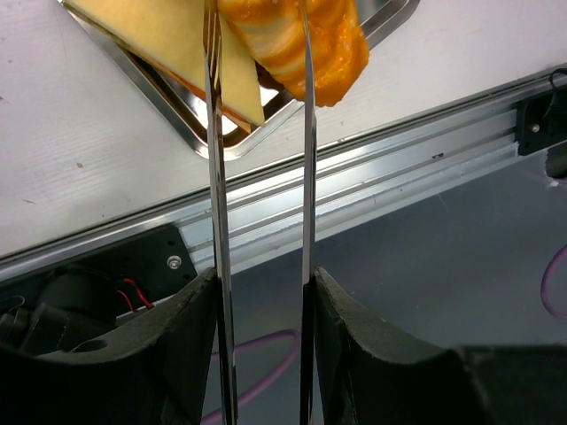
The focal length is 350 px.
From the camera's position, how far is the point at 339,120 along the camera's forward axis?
1.117 feet

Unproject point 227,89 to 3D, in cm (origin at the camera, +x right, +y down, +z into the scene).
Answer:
(-4.4, -8.9, 24.5)

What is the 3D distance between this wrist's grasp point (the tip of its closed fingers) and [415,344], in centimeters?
8.5

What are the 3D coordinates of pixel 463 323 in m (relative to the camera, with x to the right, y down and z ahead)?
(0.275, 0.170, 0.539)

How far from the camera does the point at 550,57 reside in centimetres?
40.1

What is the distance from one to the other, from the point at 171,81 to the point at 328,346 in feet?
0.828

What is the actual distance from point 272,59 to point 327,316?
18.6 centimetres

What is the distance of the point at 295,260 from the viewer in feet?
1.261

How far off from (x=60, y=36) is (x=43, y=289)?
0.194 m

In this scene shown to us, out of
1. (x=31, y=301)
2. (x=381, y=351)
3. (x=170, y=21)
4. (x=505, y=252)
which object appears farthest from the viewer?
(x=505, y=252)

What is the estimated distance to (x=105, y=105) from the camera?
0.879 feet

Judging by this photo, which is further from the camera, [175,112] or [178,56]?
[175,112]

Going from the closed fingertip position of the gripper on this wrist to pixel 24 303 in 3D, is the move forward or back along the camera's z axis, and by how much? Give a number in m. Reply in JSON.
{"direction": "forward", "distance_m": 0.075}

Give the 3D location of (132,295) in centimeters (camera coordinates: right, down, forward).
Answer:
(-15.1, 7.7, 33.1)

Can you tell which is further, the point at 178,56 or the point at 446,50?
the point at 446,50

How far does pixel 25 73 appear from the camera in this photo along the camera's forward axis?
0.244 metres

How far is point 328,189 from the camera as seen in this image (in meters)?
0.363

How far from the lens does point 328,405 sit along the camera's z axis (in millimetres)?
94

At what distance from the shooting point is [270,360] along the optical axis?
1.420ft

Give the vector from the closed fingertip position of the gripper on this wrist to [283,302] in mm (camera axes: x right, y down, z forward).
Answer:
(2, 77, 254)

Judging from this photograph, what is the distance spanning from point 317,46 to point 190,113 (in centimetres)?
11.7

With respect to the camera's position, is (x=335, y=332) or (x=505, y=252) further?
(x=505, y=252)

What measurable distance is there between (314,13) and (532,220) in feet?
1.480

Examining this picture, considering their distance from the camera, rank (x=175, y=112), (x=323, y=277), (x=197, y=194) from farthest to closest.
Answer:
(x=197, y=194) > (x=175, y=112) > (x=323, y=277)

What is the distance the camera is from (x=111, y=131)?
0.277 metres

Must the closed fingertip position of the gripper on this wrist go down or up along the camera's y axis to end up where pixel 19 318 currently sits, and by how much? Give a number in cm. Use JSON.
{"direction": "down", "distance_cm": 3.5}

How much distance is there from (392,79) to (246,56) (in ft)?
0.561
